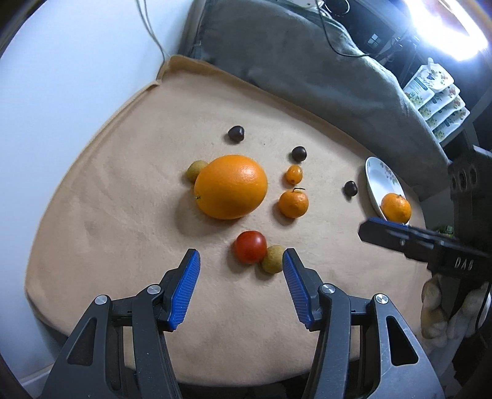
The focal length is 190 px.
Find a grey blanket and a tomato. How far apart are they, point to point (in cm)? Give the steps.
Grey blanket: at (274, 46), depth ~ 24.1 cm
Tomato: at (250, 244), depth ~ 17.3 cm
Difference across the image ~ 32.0 cm
Depth difference = 24.1 - 17.3 = 6.8 cm
Straight-line distance = sqrt(difference across the image**2 + depth difference**2) = sqrt(32.0**2 + 6.8**2) = 32.7 cm
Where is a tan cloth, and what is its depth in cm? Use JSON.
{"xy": [122, 219], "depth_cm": 15.5}
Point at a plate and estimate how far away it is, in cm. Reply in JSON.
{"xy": [383, 182], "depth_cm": 35.1}
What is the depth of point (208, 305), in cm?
15.2
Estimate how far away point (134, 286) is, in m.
0.135
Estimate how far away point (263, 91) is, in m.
0.318
